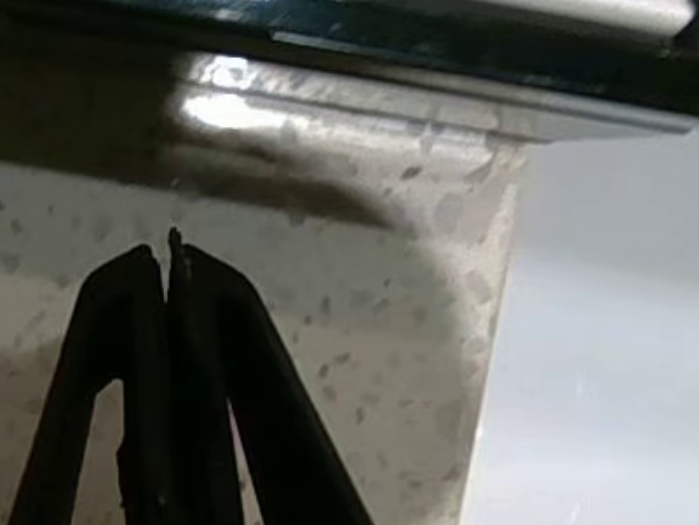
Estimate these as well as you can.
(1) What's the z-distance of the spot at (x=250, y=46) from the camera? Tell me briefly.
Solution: Along the camera's viewing axis, the spot at (x=250, y=46) is 14.9 centimeters out.
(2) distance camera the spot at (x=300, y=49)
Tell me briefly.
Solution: Along the camera's viewing axis, the spot at (x=300, y=49) is 14.9 centimeters out.
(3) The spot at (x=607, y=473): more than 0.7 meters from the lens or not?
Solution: no
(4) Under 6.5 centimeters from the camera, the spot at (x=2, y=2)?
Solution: no
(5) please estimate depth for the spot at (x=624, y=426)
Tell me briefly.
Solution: The range from the camera to the spot at (x=624, y=426) is 34.8 centimeters.
